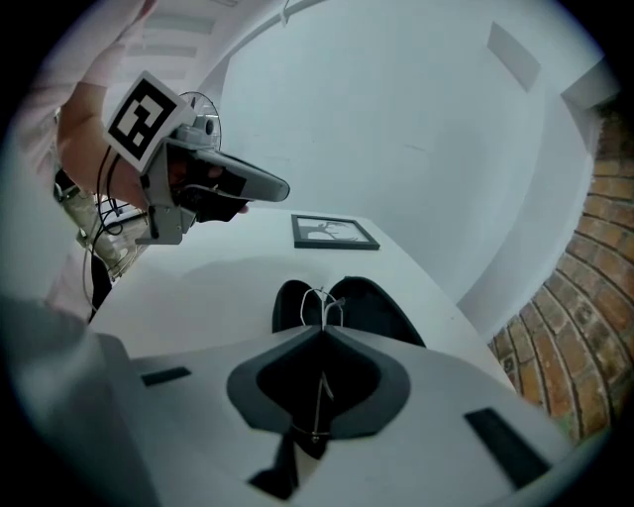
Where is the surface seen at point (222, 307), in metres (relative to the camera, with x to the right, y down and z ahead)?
(-0.122, 0.068, 0.157)

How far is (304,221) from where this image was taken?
0.394m

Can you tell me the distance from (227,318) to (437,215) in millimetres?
659

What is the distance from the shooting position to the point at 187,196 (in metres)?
0.140

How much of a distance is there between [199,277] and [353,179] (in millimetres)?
651

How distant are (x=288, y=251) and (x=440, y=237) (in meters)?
0.554

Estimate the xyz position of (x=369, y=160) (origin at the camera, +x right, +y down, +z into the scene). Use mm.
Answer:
(199, -378, 547)

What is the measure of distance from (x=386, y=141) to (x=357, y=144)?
129 mm

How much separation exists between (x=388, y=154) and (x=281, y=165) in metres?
0.638

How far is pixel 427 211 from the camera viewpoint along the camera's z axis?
0.483 metres

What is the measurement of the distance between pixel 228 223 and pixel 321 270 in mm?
261

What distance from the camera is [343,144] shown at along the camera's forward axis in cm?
58.5

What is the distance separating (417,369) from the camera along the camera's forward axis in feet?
0.149

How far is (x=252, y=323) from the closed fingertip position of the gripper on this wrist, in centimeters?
9.0

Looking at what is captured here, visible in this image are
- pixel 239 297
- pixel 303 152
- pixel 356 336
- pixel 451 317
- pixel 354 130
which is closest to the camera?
pixel 356 336

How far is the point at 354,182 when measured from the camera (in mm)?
621

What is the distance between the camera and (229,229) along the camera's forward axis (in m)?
0.304

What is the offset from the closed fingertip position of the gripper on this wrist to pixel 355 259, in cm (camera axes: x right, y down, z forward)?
(7.4, -3.7, 18.9)

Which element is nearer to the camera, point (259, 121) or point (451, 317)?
point (451, 317)

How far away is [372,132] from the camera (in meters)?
0.495

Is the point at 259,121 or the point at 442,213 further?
the point at 259,121

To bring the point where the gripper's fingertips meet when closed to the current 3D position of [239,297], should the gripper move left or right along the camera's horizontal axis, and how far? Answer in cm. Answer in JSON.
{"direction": "left", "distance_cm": 10.1}

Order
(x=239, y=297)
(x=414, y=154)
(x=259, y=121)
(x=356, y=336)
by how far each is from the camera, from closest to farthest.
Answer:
1. (x=356, y=336)
2. (x=239, y=297)
3. (x=414, y=154)
4. (x=259, y=121)

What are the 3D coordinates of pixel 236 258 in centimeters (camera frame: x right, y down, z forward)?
(-14.6, 1.2, 23.3)

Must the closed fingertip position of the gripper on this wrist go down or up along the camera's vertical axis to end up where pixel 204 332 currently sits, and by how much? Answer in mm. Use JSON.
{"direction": "down", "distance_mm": 34}

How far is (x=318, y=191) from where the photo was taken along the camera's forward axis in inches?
29.43
